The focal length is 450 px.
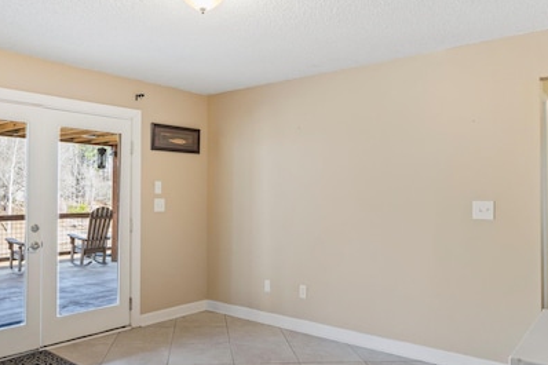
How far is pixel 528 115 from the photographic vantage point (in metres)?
3.46

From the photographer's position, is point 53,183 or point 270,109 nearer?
point 53,183

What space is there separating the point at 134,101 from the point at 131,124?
0.79 feet

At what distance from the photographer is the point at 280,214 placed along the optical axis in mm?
4635

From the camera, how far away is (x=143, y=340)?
13.0 feet

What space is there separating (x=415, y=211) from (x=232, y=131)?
2.14 metres

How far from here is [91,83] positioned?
404cm

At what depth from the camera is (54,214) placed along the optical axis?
3.69 metres

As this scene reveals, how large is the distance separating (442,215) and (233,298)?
2370 mm

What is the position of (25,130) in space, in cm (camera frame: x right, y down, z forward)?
(-206, -44, 352)

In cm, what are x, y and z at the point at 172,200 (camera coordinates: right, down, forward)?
(-111, 20, 479)

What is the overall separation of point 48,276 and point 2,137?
1.23m

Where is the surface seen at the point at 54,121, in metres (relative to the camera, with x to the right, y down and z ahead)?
(-1.90, -0.53, 3.72)

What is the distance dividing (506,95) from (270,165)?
2123 millimetres

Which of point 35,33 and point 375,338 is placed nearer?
point 35,33

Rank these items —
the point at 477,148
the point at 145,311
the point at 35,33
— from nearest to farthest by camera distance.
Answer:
1. the point at 35,33
2. the point at 477,148
3. the point at 145,311

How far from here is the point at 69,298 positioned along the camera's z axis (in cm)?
384

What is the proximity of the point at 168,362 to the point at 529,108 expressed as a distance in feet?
10.7

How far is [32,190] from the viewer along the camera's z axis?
11.6 ft

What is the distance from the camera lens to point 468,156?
3676 mm

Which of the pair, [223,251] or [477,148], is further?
[223,251]

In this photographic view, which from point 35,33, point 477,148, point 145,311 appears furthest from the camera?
point 145,311

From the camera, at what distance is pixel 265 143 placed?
4.77 metres
